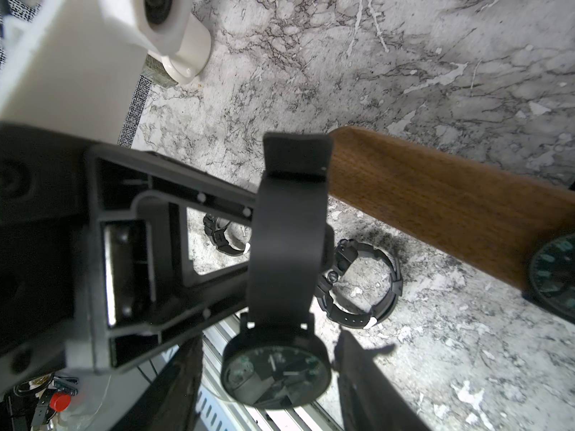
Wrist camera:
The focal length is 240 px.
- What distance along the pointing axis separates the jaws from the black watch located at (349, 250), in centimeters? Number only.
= 10.6
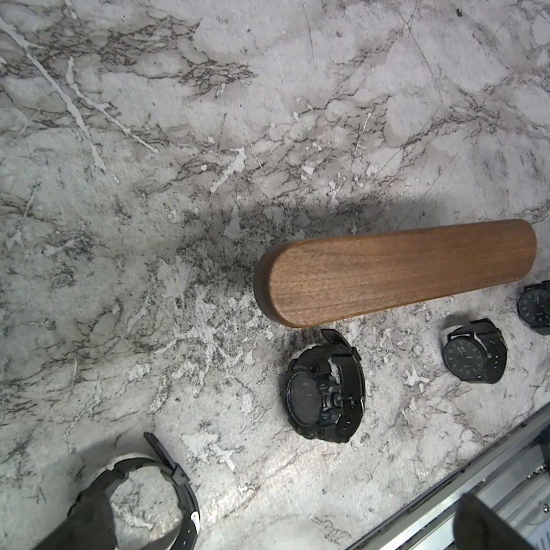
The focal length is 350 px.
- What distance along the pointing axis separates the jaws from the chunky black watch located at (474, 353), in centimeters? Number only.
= 20.9
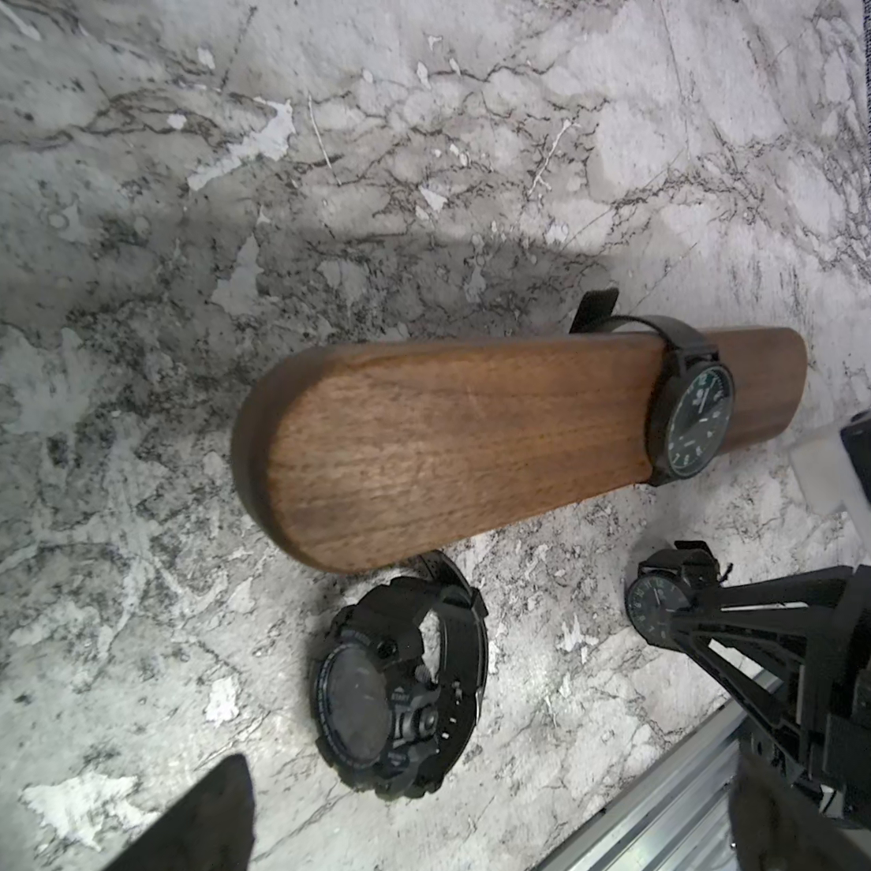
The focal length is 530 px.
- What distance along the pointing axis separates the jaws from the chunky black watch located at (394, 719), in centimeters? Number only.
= 5.2
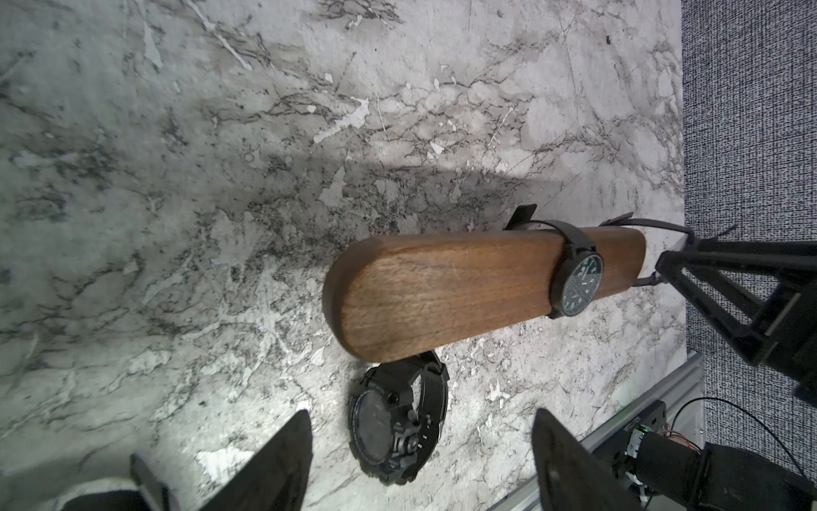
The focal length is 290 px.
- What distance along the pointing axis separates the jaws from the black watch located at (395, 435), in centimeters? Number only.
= 3.5
